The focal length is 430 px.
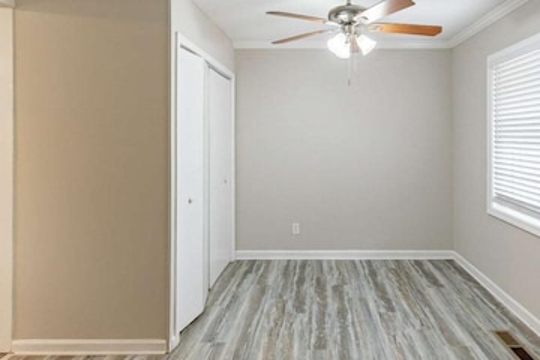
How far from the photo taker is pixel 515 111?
3.50 metres

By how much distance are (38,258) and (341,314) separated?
2291 millimetres

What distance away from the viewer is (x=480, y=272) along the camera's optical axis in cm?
426

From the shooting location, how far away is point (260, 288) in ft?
13.9

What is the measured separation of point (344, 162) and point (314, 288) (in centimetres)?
155

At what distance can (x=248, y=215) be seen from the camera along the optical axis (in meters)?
5.12

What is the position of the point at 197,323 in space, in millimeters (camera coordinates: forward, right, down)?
(3481, -561, 1098)

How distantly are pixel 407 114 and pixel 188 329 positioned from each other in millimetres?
3310

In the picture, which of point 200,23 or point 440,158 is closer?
point 200,23

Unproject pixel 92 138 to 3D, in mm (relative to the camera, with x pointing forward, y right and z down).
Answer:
(2916, -1198, -288)

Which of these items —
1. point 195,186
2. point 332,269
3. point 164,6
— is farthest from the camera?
point 332,269

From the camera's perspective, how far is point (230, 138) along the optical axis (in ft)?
15.8

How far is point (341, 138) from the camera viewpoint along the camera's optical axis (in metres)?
5.00

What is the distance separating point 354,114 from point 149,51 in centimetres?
279

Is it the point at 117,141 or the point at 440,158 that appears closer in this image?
the point at 117,141

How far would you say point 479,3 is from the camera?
344 cm

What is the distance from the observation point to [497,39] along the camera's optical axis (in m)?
3.72

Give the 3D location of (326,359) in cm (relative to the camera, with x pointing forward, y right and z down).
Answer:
(289, 37, 114)

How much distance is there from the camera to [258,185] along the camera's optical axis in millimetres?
5088

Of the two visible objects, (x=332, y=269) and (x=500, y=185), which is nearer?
(x=500, y=185)

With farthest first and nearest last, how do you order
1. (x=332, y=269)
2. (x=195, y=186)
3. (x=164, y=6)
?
(x=332, y=269) > (x=195, y=186) > (x=164, y=6)

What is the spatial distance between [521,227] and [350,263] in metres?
2.02

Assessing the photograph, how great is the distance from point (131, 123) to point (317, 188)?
8.78ft
